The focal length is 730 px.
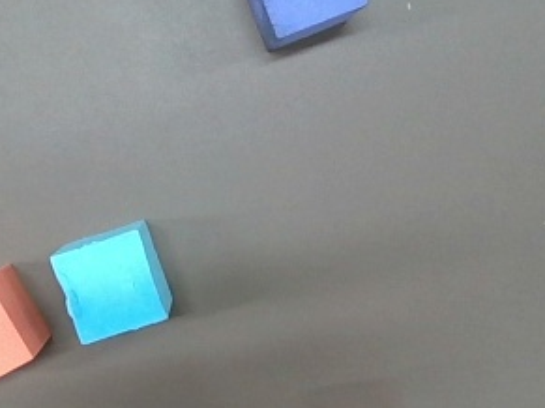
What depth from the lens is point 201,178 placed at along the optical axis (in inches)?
19.84

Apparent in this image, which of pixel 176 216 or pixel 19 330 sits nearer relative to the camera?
pixel 19 330

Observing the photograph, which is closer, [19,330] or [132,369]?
[19,330]

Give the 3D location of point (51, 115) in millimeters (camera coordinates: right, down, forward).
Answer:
(-152, -61, 488)

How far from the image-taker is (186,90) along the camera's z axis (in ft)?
1.63

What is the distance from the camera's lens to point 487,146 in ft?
1.72

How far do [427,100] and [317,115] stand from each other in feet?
0.25

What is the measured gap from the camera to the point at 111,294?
0.44 meters

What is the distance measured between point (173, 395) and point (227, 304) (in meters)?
0.08

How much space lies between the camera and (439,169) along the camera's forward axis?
0.52 meters

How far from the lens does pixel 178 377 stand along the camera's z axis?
516 mm

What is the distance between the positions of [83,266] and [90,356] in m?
0.10

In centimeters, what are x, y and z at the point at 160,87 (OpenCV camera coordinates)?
(-7.8, -8.0, 49.5)

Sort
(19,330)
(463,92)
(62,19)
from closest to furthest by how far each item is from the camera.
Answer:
1. (19,330)
2. (62,19)
3. (463,92)

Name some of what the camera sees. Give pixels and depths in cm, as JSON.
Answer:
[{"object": "sky-blue block", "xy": [111, 285], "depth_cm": 44.0}]

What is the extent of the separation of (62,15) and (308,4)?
16.7 centimetres

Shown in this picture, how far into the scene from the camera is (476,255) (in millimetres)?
531

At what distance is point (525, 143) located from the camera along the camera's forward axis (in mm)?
527
